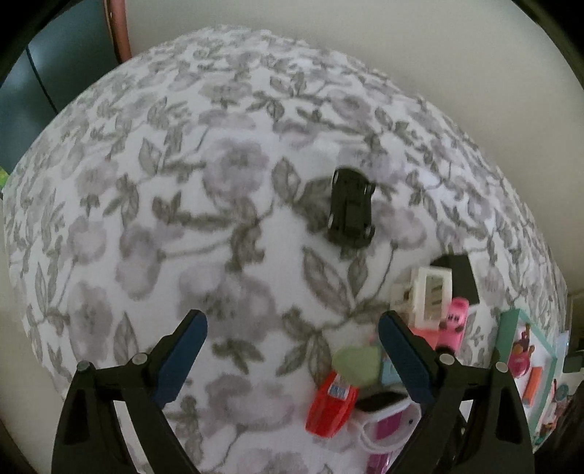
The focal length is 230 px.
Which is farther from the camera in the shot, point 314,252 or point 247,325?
point 314,252

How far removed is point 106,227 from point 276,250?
162mm

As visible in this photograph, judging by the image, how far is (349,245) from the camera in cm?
16.0

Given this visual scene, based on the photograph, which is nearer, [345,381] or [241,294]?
[345,381]

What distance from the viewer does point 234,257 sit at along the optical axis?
0.163 metres

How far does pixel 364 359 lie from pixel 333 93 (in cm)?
31.4

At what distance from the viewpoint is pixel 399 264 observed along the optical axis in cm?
18.1

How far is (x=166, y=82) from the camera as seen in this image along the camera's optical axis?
0.230 meters

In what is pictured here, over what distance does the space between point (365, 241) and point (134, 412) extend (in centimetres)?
16.5

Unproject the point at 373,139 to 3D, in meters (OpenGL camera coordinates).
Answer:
(0.097, 0.130, -0.227)

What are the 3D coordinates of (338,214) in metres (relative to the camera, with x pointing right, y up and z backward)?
(0.034, 0.026, -0.159)

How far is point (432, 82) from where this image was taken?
0.916 feet

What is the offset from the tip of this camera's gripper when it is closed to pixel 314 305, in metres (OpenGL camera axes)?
(0.017, -0.005, -0.030)

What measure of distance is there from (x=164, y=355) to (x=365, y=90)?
386 mm

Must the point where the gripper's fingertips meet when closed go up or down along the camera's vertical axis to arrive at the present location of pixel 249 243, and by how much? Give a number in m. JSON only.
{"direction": "up", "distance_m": 0.041}

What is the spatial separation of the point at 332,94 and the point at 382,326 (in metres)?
0.293

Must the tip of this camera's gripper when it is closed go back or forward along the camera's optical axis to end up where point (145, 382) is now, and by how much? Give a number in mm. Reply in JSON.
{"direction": "back", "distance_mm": 74}

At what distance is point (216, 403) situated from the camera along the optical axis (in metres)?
0.127

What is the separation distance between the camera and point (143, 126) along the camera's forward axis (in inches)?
7.70

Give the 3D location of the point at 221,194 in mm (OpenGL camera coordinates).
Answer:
(-58, 47, -178)

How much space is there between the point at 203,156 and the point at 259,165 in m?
0.056

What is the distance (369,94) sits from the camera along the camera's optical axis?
266 mm

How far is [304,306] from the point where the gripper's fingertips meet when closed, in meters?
0.031

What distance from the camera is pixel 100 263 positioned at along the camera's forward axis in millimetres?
144

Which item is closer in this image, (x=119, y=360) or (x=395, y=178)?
(x=119, y=360)
